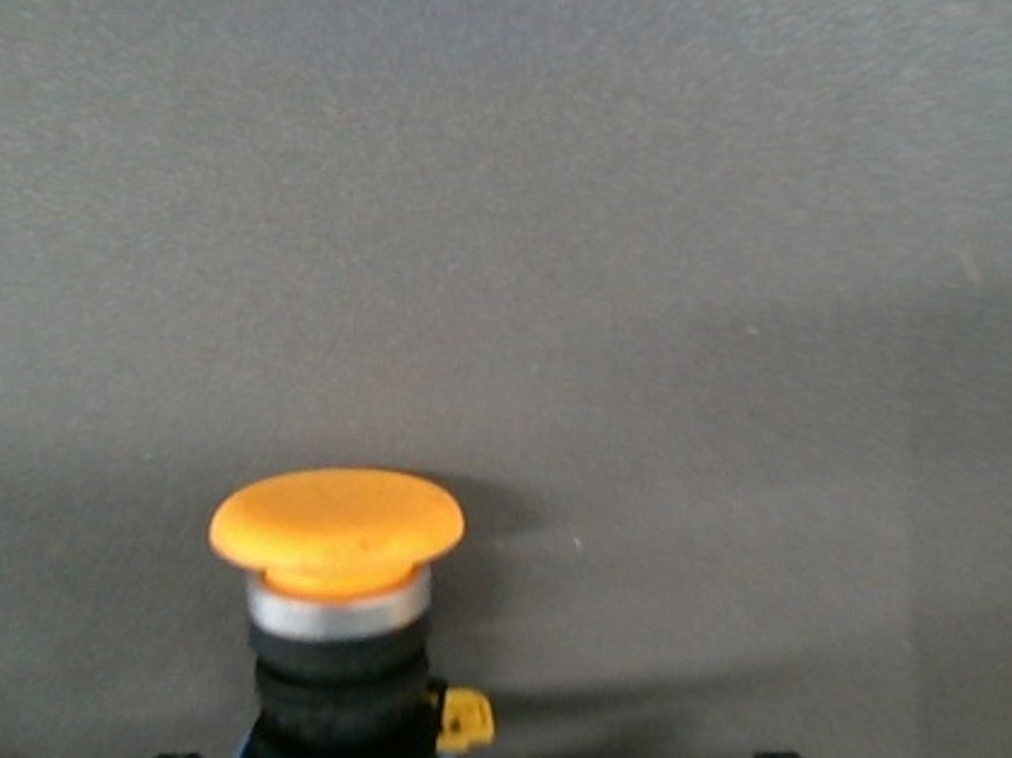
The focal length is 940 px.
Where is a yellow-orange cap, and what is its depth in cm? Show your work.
Pixel: (330, 536)
Endpoints: (209, 535), (461, 535)
Span in the image = 461 - 209 = 252 px
Physical span ≈ 4.0 cm
Depth = focal length * physical span / span in the image = 940 * 4.0 / 252 = 14.9 cm
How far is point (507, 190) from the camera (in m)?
0.156
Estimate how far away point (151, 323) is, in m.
0.161
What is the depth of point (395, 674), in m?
0.154
